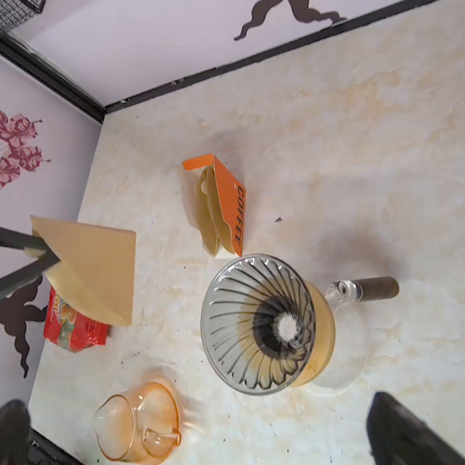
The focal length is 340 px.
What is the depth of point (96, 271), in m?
0.311
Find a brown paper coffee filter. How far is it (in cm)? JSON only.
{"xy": [93, 277], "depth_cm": 30.8}
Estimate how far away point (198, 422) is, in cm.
49.2
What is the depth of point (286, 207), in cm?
51.4
